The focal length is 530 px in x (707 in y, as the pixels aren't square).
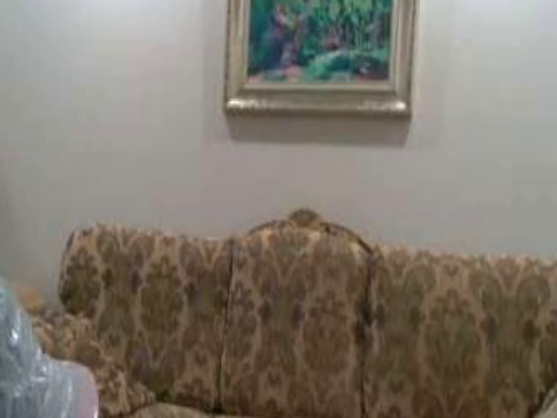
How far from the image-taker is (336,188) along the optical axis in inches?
91.66

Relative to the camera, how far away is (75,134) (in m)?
2.546

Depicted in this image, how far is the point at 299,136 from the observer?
236.2 cm

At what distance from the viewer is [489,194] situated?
2226 mm

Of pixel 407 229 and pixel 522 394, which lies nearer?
pixel 522 394

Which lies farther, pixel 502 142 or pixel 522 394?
pixel 502 142

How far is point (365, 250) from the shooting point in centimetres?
207.3

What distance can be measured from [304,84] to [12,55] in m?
1.499

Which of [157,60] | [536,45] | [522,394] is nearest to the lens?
[522,394]

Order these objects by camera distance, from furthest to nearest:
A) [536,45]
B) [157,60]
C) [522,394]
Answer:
[157,60] → [536,45] → [522,394]

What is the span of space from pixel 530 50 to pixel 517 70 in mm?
71

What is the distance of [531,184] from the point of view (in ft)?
7.220

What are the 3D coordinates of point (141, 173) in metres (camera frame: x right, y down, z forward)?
(-0.660, -0.125, 2.481)

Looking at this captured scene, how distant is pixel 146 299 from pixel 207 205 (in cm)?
47.5

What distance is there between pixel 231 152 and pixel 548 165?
1.301 metres

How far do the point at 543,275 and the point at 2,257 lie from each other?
2.433m

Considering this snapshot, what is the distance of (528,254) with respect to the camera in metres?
2.181

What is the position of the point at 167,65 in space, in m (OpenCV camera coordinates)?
(-0.527, -0.500, 2.473)

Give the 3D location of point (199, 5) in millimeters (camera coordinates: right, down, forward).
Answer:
(-370, -694, 2453)

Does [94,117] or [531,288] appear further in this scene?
[94,117]

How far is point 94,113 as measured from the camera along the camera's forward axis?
2530 mm

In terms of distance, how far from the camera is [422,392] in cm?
186.8

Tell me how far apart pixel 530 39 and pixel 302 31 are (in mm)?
906
